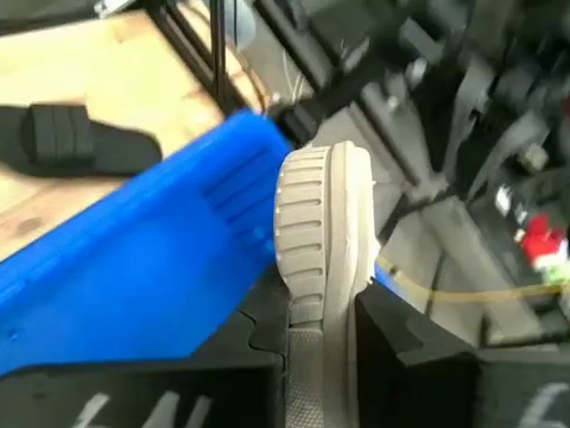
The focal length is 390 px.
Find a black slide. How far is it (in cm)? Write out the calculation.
Pixel: (43, 137)
Edges: (70, 105), (70, 176)
Apparent span = 176 - 105 = 71 px
Real span ≈ 9.7 cm
Depth = focal length · real span / apparent span = 390 · 9.7 / 71 = 53.3 cm
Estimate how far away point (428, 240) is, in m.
3.272
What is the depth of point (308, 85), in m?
1.046
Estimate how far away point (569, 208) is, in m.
3.651
